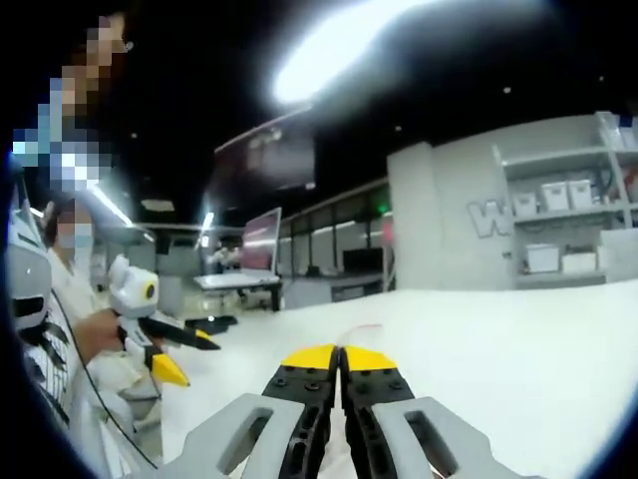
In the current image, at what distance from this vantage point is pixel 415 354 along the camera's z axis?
0.34 m

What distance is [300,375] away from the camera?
2.80 inches

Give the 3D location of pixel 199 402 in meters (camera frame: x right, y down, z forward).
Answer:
(-0.168, 0.194, 0.172)

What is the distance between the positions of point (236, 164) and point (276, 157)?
0.754 ft

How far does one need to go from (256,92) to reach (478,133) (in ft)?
9.68

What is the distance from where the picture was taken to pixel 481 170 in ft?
7.08

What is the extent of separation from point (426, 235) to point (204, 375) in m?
2.80

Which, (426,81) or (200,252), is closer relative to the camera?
(426,81)

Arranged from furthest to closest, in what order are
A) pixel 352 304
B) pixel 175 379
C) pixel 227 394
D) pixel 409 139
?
1. pixel 409 139
2. pixel 352 304
3. pixel 227 394
4. pixel 175 379

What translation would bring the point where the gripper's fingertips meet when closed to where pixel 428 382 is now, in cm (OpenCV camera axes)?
(12.3, 13.5, 10.6)

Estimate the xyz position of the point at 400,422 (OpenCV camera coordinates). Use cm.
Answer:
(1.9, 5.0, 4.3)

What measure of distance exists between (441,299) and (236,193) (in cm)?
99.6

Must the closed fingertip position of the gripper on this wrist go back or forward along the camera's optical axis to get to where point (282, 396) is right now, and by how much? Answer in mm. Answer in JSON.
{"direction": "back", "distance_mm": 71}

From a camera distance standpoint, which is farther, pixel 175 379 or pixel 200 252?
pixel 200 252

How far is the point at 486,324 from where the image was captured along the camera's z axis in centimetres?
41.5

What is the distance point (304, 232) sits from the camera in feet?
16.72

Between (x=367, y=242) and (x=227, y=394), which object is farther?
(x=367, y=242)

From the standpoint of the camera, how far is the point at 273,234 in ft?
2.36

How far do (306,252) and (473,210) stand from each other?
3.73 m

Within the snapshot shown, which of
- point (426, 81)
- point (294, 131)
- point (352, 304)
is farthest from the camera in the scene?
point (426, 81)

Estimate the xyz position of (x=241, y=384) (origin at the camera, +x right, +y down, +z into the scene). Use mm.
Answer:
(-133, 198, 239)

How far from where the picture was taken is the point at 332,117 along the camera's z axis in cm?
244.5

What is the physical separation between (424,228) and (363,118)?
5.615ft

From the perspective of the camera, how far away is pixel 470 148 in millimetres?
2247

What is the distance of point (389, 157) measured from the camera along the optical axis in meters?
3.04

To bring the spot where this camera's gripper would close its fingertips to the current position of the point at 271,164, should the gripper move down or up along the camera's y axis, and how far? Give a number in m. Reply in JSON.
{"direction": "up", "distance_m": 0.374}

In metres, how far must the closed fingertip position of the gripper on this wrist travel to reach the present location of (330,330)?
0.43
